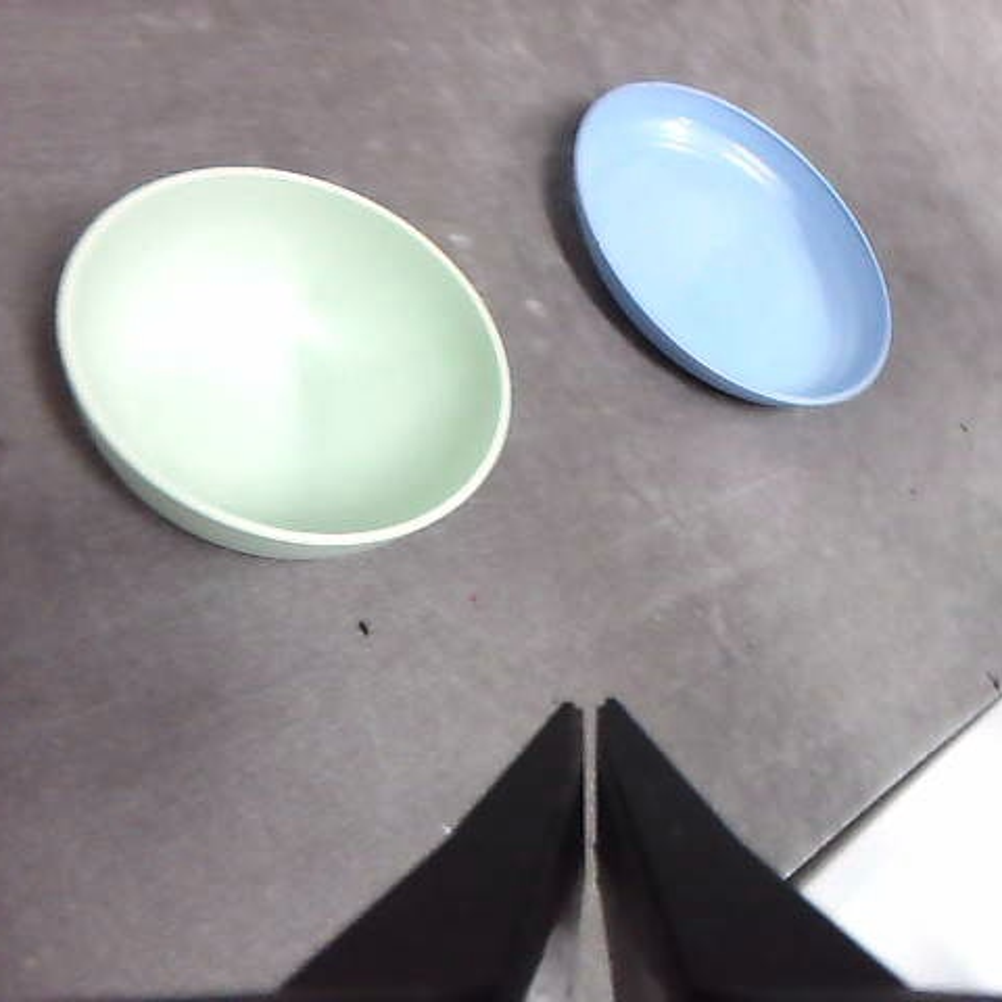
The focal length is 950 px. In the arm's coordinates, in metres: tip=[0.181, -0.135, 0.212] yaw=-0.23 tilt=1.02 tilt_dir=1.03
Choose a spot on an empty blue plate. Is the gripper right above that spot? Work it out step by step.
Empty blue plate: pixel (731, 236)
Spot straight below the gripper: (289, 954)
Offset right in the image ≈ 0.171 m
Offset up in the image ≈ 0.369 m
Image right, in the arm's axes = (cos(yaw), sin(yaw)) = (cos(-0.23), sin(-0.23)) = (0.974, -0.228)
Image up, in the arm's axes = (-sin(yaw), cos(yaw)) = (0.228, 0.974)
Move = offset right · image right + offset up · image up = 0.171 · (0.974, -0.228) + 0.369 · (0.228, 0.974) = (0.251, 0.320) m
Target = tip + move = (0.181, -0.135) + (0.251, 0.320) = (0.432, 0.185) m
Length of the move = √(0.251² + 0.320²) = 0.407 m
Lined up (within 0.02 m)? 0.407 ≥ 0.02, so no
